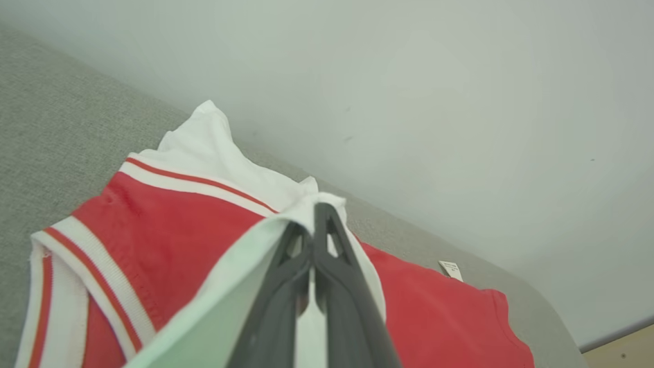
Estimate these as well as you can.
Between the surface at (x=444, y=221) and the surface at (x=596, y=283), the one more in the foreground is the surface at (x=444, y=221).
The estimated depth of the surface at (x=454, y=19) from the camera is 0.414 meters.
The surface at (x=324, y=144) appears at a camera distance of 0.503 meters.
The surface at (x=366, y=225) lies at roughly 0.394 meters from the camera.
In this image, the depth of the surface at (x=370, y=48) is roughly 0.424 meters.
